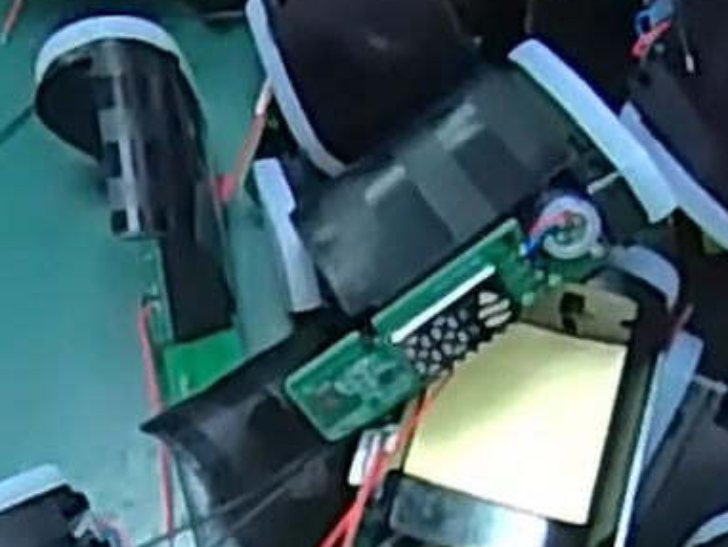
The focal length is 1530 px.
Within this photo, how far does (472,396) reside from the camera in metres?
0.212

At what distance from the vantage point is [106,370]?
24.0 centimetres

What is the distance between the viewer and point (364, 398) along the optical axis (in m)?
0.193

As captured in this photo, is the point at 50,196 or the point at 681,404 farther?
the point at 50,196

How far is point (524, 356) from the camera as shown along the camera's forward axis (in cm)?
21.4

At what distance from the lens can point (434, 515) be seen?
0.681 feet

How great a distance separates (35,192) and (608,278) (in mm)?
106

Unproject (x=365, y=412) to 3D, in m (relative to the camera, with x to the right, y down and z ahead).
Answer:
(0.000, 0.017, 0.194)

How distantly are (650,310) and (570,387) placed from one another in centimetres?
1.9

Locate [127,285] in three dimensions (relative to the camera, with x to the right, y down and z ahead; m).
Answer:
(-0.039, 0.002, 0.250)

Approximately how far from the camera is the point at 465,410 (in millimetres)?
212

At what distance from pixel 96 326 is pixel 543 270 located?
0.086 meters

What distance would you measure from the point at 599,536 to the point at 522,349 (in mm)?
27

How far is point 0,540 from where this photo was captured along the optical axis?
8.59 inches

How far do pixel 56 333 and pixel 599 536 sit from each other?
0.093m

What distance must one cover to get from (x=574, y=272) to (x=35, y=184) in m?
0.106

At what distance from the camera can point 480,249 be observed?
18.7cm

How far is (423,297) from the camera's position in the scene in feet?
0.616

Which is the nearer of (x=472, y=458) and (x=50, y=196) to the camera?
(x=472, y=458)

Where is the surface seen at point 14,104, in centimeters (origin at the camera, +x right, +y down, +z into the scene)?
(-6.1, -2.9, 26.2)

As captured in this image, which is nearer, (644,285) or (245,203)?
(644,285)
